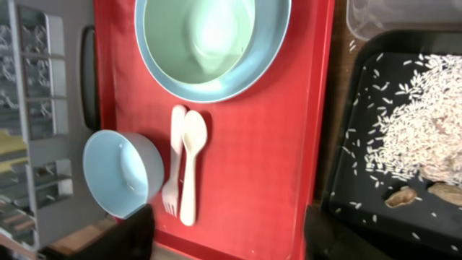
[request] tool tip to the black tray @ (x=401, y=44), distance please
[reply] 19.2 cm.
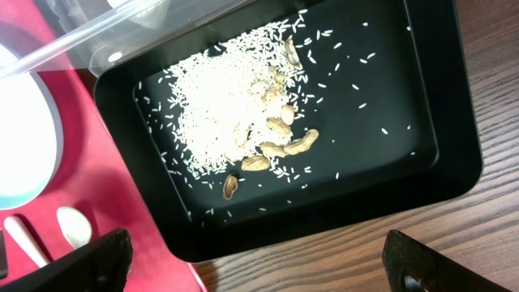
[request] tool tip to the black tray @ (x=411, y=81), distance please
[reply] 19.7 cm.
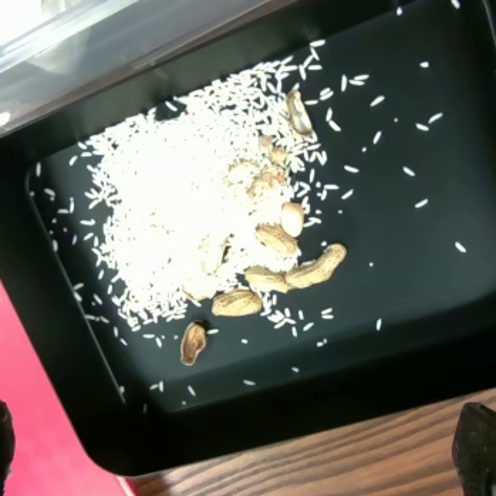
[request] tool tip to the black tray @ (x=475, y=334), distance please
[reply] 19.4 cm.
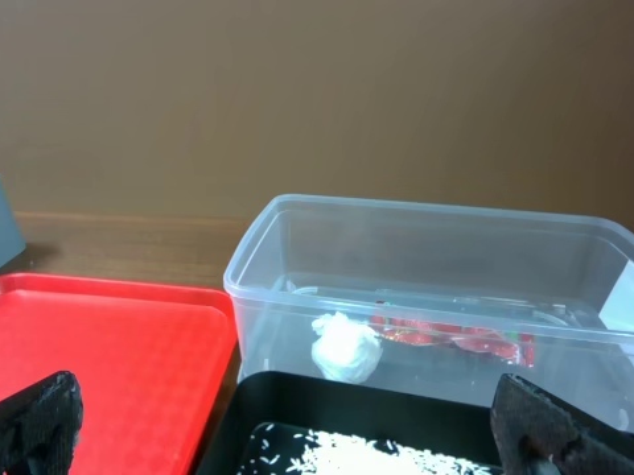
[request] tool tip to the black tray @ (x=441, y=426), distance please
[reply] 22.7 cm.
